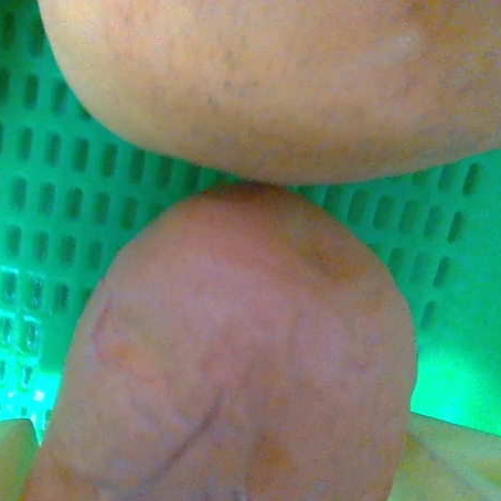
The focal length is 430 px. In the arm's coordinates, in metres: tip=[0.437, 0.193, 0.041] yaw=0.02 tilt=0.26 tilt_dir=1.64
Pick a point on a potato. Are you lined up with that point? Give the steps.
Potato: pixel (237, 386)
Going straight down, the gripper lands at: (201, 389)
Offset right in the picture ~ 0.006 m
Offset up in the picture ~ 0.024 m
Picture right, in the arm's axes = (cos(yaw), sin(yaw)) = (cos(0.02), sin(0.02)) = (1.000, 0.020)
Picture up, in the arm's axes = (-sin(yaw), cos(yaw)) = (-0.020, 1.000)
Move = offset right * picture right + offset up * picture up = 0.006 * (1.000, 0.020) + 0.024 * (-0.020, 1.000) = (0.006, 0.024) m
New position = tip + move = (0.437, 0.193) + (0.006, 0.024) = (0.443, 0.217) m
Distance to move = sqrt(0.006**2 + 0.024**2) = 0.025 m
Lined up (within 0.02 m)? 0.025 >= 0.02, so no
